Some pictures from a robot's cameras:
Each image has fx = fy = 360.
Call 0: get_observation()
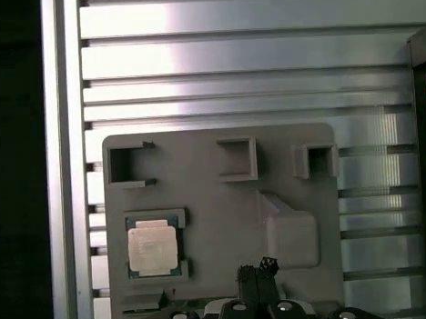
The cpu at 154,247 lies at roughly 33 cm from the camera.
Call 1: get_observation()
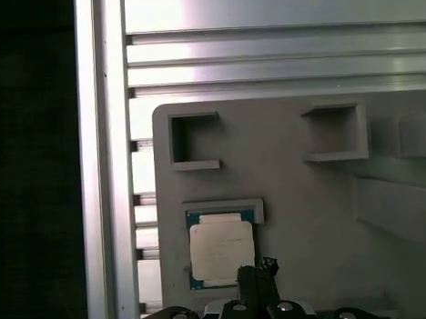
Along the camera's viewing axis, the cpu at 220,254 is 25 cm out.
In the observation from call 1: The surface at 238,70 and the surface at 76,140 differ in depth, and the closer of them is the surface at 238,70.
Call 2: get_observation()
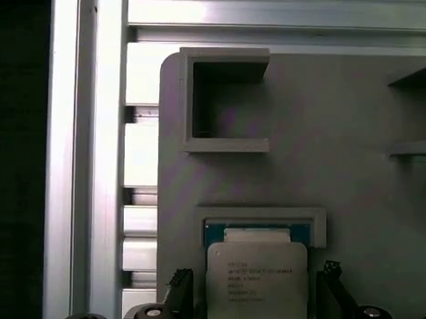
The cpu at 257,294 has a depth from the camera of 15 cm.
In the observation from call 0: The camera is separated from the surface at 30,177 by 121 cm.
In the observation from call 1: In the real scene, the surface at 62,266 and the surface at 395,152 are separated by 110 cm, point to point.
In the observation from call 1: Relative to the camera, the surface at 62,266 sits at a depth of 112 cm.
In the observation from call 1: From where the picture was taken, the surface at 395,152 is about 26 cm away.
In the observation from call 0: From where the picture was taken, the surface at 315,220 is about 20 cm away.
